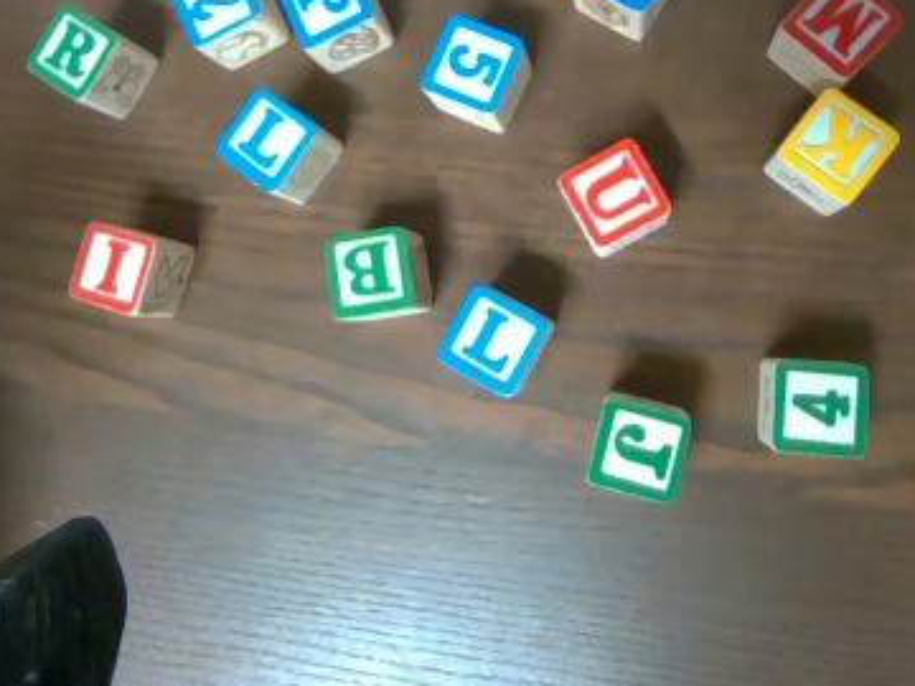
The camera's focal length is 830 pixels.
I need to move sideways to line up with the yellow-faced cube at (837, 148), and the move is 4 in right.
